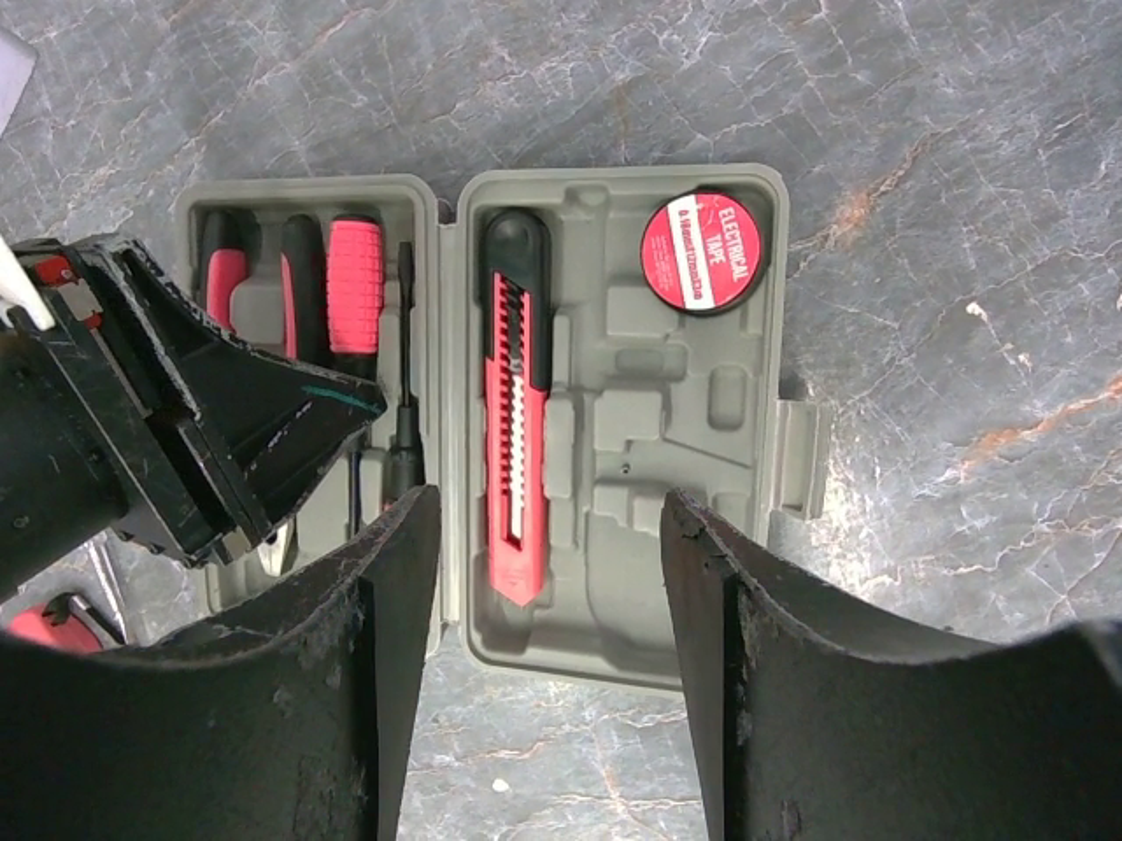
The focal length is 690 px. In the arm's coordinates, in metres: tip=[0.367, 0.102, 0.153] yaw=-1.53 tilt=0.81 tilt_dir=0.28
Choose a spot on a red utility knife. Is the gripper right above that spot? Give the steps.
Red utility knife: at (512, 440)
Going straight down, the gripper lands at: (627, 436)
Offset right in the picture: about -0.046 m
Offset up in the picture: about -0.003 m
Picture right, in the arm's axes = (cos(yaw), sin(yaw)) = (cos(-1.53), sin(-1.53)) = (0.041, -0.999)
Picture up, in the arm's axes = (-sin(yaw), cos(yaw)) = (0.999, 0.041)
Move = offset right * picture right + offset up * picture up = -0.046 * (0.041, -0.999) + (-0.003) * (0.999, 0.041) = (-0.005, 0.046) m
New position = tip + move = (0.367, 0.102) + (-0.005, 0.046) = (0.362, 0.148) m
Length of the move = sqrt((-0.005)^2 + 0.046^2) = 0.046 m
Lined up (within 0.02 m)? 0.046 >= 0.02, so no
